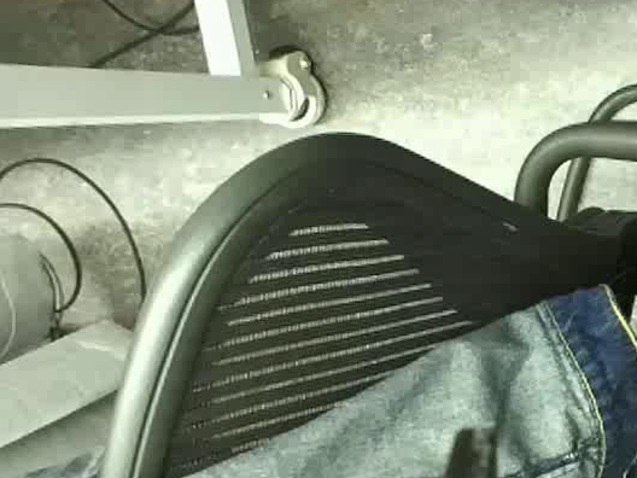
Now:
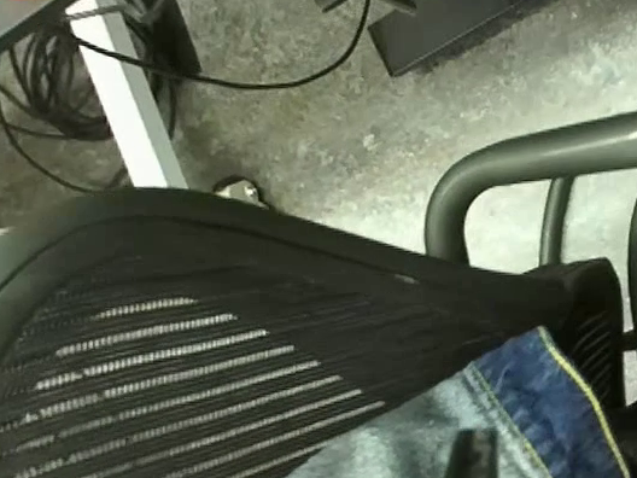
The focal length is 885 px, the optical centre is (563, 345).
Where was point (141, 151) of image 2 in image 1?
[213, 13]
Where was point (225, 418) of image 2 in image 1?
[367, 317]
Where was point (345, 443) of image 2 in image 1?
[446, 348]
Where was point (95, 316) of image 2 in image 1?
[304, 231]
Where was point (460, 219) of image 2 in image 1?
[548, 177]
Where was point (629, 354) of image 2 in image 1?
out of view
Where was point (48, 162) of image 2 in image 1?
out of view
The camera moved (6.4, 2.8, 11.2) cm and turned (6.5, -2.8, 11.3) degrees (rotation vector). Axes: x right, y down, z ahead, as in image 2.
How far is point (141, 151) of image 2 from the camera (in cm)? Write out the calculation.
Same point in image 1: (213, 13)
Lens distortion: small
With the camera's turn undone = (213, 13) rotated by (-6.5, 2.8, -11.3) degrees = (226, 194)
Shift in x = 226 - 141 = 85 px
Pixels from centre = 226 - 563 = -337 px
Depth = (focal length × move right - pixels from centre × move ahead) / shift = (885 × 6.4 - (-337) × 11.2) / 85 = (5664 - (-3774.4)) / 85 = 9438.4 / 85 = 111.0 cm
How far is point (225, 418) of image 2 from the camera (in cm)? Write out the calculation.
Same point in image 1: (367, 317)
Lens distortion: small
With the camera's turn undone = (367, 317) rotated by (-6.5, 2.8, -11.3) degrees = (419, 451)
Shift in x = 419 - 225 = 194 px
Pixels from centre = 419 - 563 = -144 px
Depth = (focal length × move right - pixels from centre × move ahead) / shift = (885 × 6.4 - (-144) × 11.2) / 194 = (5664 - (-1612.8)) / 194 = 7276.8 / 194 = 37.5 cm
